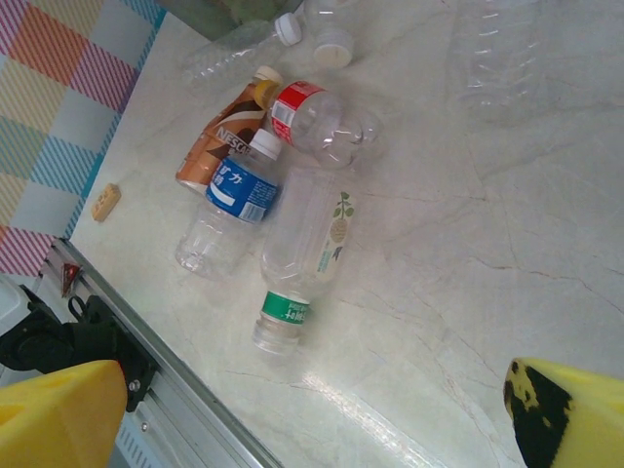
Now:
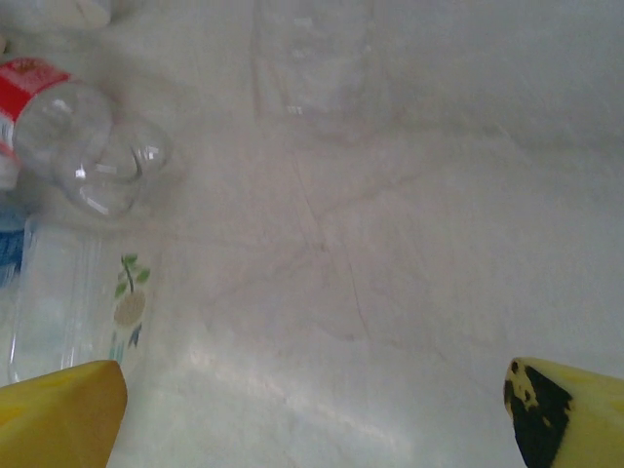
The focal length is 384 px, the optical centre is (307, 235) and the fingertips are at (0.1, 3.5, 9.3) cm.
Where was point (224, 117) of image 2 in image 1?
[418, 115]
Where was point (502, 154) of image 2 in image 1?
out of view
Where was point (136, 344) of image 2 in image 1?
[336, 259]
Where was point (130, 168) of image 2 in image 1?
[357, 134]
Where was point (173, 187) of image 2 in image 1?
[375, 162]
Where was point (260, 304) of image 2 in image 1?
[429, 242]
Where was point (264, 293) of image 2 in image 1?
[433, 234]
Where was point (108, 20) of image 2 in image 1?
[349, 62]
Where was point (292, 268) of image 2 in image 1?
[458, 215]
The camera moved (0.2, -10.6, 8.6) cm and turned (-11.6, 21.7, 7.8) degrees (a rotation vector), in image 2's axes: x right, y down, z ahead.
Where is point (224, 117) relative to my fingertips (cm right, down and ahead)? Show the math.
Same point in image 1: (418, 115)
Lens distortion: small
Corrected for the turn = (418, 115) rotated by (11.6, -21.7, -7.8) degrees = (249, 22)
Shift in y = 22 − 117 = -95 px
Pixels from centre = 22 − 235 = -213 px
Depth = (focal length × move down − pixels from centre × move ahead) ÷ shift = (384 × (-10.6) − (-213) × 8.6) ÷ (-95) = (-4070.4 − (-1831.8)) ÷ (-95) = -2238.6 ÷ (-95) = 23.6 cm
Right of the camera = (x − centre x) × depth ÷ focal length = (224 − 307) × 23.6 ÷ 384 = -5.1 cm
Down from the camera = (y − centre y) × depth ÷ focal length = (117 − 235) × 23.6 ÷ 384 = -7.3 cm
From the fingertips = (right, down, depth) − fingertips = (-5.1, -7.3, 23.6) − (0.1, 3.5, 9.3) = (-5.2, -10.8, 14.3) cm
Would closing now pinch that exact spot? no
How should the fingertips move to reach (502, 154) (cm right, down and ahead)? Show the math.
Same point in image 1: out of view, so can't triangulate
Depth ≈ 19.9 cm
Right of the camera = (x − centre x) × depth ÷ focal length = (502 − 307) × 19.9 ÷ 384 = 10.1 cm
Down from the camera = (y − centre y) × depth ÷ focal length = (154 − 235) × 19.9 ÷ 384 = -4.2 cm
From the fingertips = (right, down, depth) − fingertips = (10.1, -4.2, 19.9) − (0.1, 3.5, 9.3) = (10.0, -7.7, 10.6) cm
Would closing now pinch that exact spot? no
